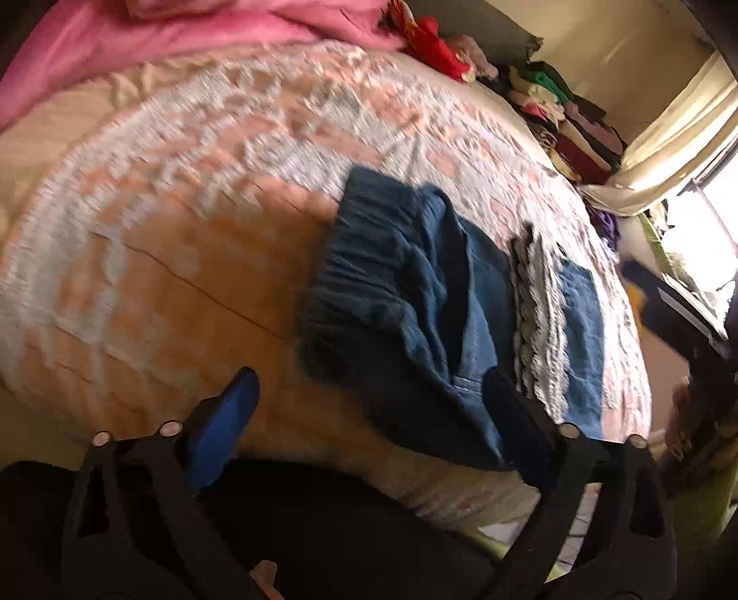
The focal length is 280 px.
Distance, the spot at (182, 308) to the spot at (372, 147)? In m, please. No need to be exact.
about 0.22 m
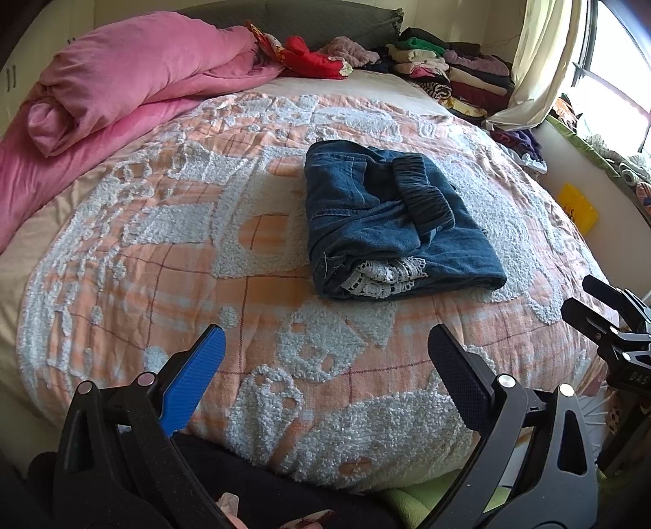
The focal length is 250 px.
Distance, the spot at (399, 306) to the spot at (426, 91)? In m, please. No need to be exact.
about 1.67 m
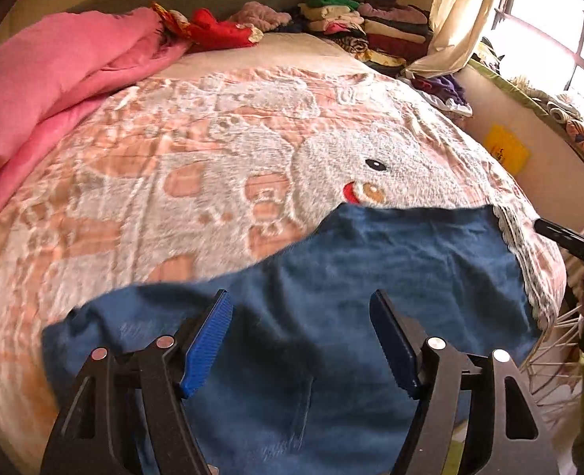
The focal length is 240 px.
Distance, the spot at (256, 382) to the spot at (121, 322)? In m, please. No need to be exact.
about 0.09 m
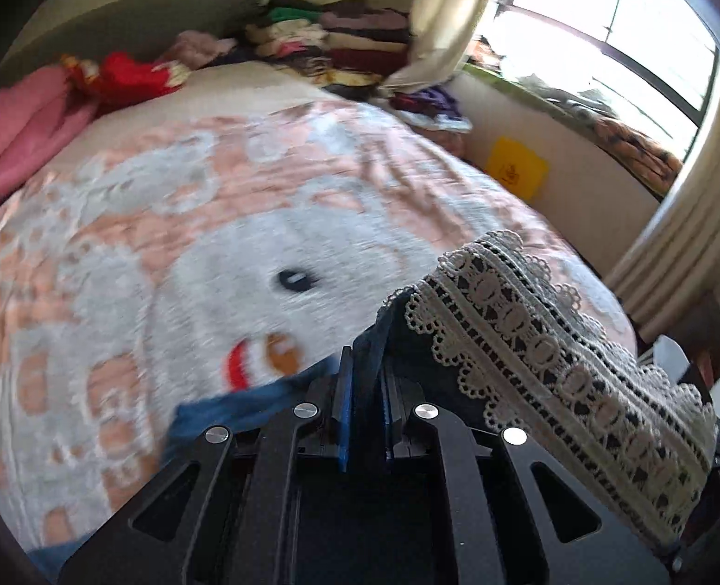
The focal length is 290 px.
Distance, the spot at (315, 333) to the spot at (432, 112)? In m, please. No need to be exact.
about 1.41 m
